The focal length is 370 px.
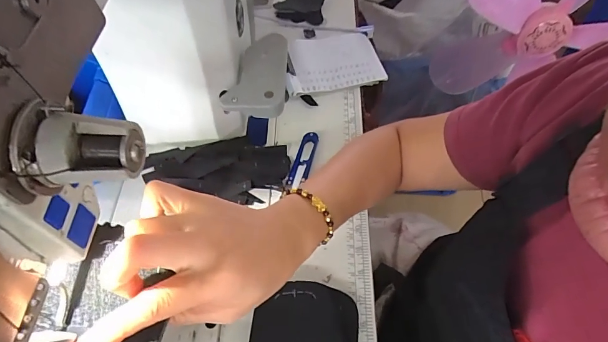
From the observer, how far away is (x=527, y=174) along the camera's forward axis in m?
0.242

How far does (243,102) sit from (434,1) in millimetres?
361

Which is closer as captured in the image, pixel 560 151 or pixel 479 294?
pixel 560 151

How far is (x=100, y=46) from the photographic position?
13.85 inches

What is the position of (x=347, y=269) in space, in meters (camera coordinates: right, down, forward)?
(0.047, 0.106, 0.397)

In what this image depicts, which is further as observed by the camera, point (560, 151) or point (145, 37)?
point (145, 37)

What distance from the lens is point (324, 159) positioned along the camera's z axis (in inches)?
18.07

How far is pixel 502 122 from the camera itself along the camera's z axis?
0.927 feet

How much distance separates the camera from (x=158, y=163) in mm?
454

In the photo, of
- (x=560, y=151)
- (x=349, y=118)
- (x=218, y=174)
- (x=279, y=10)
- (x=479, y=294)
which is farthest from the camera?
(x=279, y=10)

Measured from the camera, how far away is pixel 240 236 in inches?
8.68

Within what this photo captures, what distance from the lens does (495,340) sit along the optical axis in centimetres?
22.5

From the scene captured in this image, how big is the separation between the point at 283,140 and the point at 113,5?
0.799 feet

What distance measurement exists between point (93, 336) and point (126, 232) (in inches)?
2.23

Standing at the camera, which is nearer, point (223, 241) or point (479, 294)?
point (223, 241)

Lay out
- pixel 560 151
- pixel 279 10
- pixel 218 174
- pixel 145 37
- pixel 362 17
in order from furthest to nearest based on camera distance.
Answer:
1. pixel 362 17
2. pixel 279 10
3. pixel 218 174
4. pixel 145 37
5. pixel 560 151

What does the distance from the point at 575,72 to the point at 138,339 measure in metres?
0.310

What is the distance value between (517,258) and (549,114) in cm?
9.8

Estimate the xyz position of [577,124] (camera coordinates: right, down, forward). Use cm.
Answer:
(16.5, -2.8, 22.3)

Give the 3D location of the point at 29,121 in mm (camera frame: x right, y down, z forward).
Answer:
(-80, -14, 107)

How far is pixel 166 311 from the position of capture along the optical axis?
19.4 centimetres

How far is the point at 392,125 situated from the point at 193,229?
27.4 centimetres

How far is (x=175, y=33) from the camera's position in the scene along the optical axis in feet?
1.130
